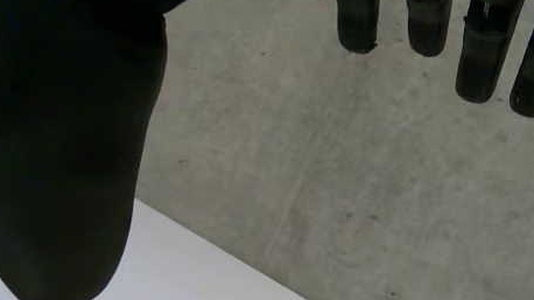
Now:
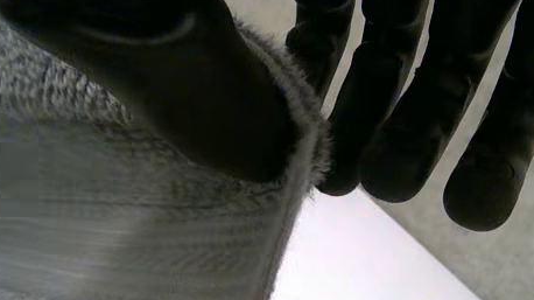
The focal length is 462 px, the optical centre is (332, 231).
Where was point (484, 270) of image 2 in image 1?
out of view
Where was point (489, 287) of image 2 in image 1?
out of view
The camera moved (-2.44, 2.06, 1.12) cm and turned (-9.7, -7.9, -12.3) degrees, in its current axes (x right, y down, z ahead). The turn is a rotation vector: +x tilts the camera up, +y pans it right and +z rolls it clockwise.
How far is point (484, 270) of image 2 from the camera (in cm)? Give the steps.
In image 1: out of view, so can't triangulate
Estimated depth: about 67.6 cm
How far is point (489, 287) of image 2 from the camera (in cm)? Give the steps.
In image 1: out of view, so can't triangulate
Estimated depth: about 67.6 cm
